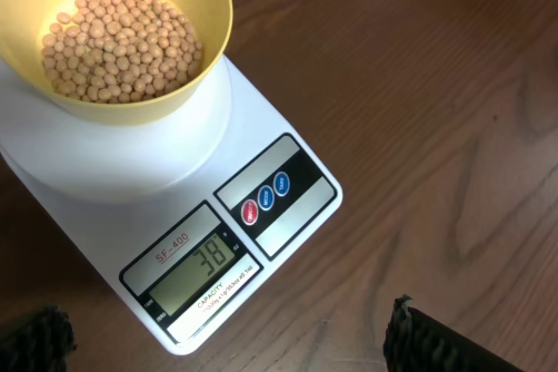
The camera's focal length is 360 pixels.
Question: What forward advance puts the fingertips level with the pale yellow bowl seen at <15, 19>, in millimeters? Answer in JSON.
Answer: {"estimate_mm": 132}

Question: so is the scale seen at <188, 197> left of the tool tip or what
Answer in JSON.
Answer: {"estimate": true}

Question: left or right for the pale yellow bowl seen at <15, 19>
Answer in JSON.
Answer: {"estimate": "left"}

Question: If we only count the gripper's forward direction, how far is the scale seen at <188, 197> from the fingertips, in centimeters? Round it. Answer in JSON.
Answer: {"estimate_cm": 12}

